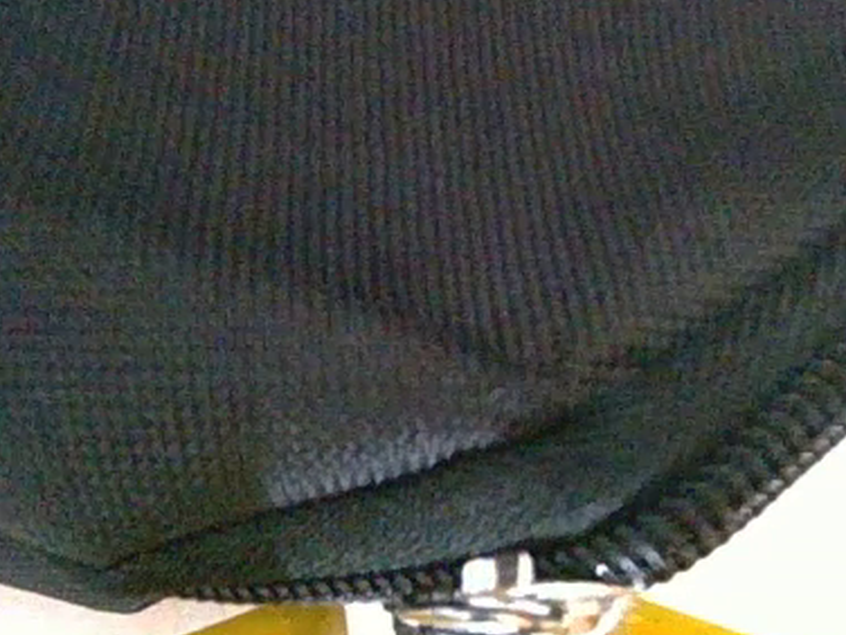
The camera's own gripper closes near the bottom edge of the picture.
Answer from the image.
### sideways move needed to align with the zipper at (709, 498)? Answer in a sentence.
The left/right gap between the gripper fingers and the zipper at (709, 498) measures 20 millimeters right.

### As viewed from the wrist camera, by how much is the zipper at (709, 498) above or below the gripper's line? Answer in a sentence.
In the eye-in-hand camera, the up/down gap between the gripper's aim and the zipper at (709, 498) is 28 millimeters up.

